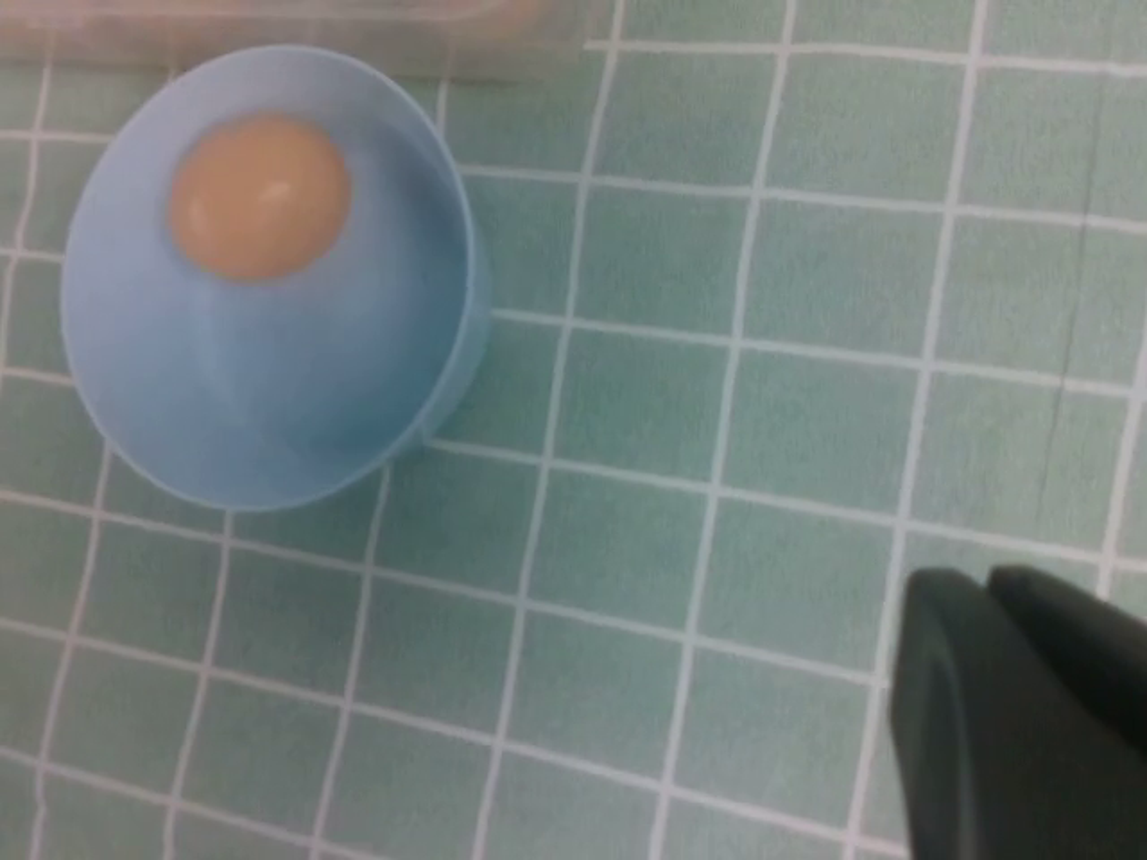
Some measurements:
Could you tell me the width of the egg located at (260, 192)? Reply in plain English. -> About 4.9 cm across.
Give the 3D distance separating the round light-blue bowl located at (248, 395) and the egg located at (260, 192). Reply in plain English. -> Somewhere around 6.6 cm.
